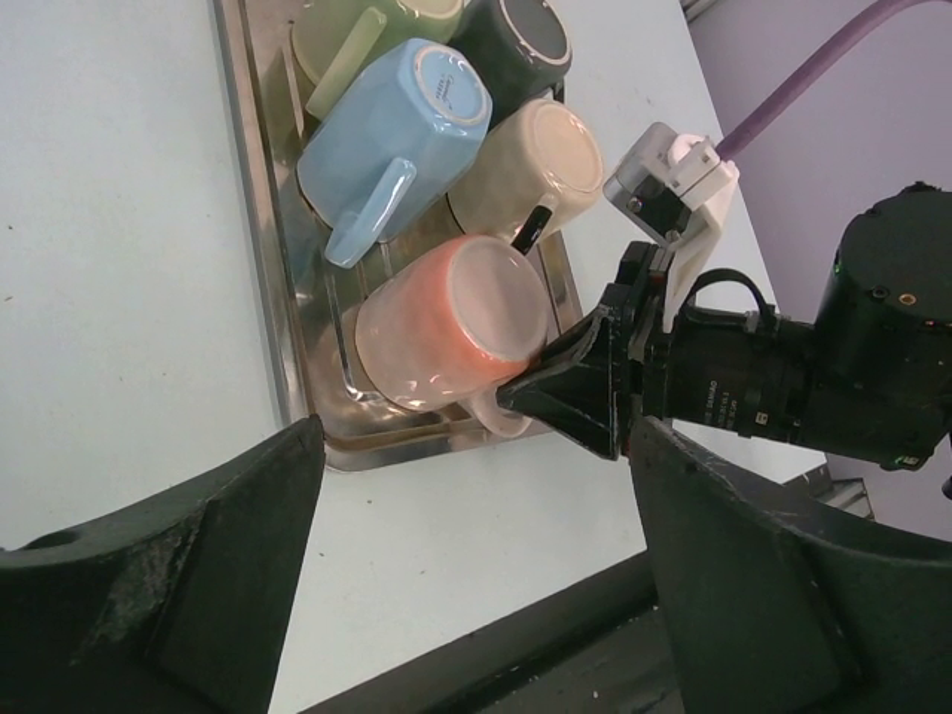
Suppose a straight sweep across the picture passes the cream mug seen at 543,164 and then the blue mug seen at 394,142. Does it end on the left or right side?
left

From the camera's viewpoint, on which side of the cream mug seen at 543,164 is the blue mug seen at 394,142 not located: right or left?
right

